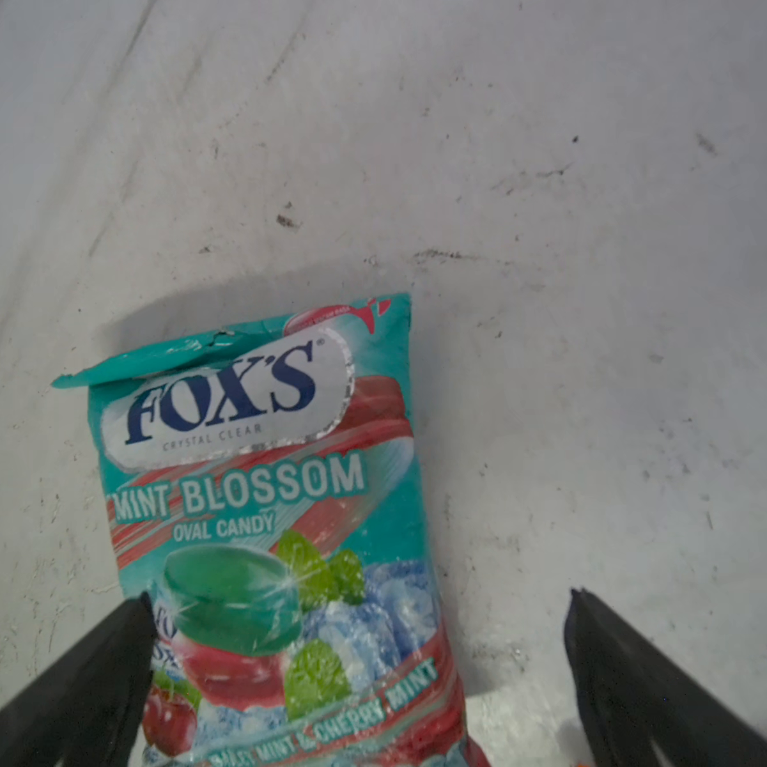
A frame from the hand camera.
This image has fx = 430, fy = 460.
**How far does the arm still need to advance before the fingertips are even with the bag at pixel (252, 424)?**
48 millimeters

**Say the move that gets the fingers lined up with the bag.**
left by 32 millimeters, then up by 17 millimeters

